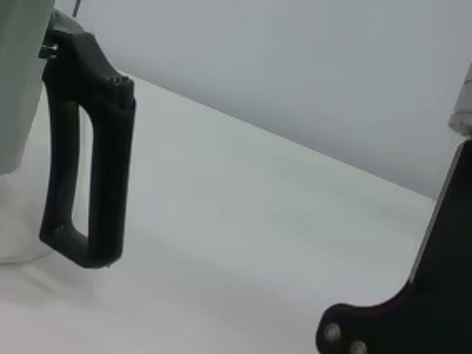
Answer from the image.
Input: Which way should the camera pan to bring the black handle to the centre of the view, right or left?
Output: Left
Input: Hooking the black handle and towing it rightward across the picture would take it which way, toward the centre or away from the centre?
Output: Toward the centre
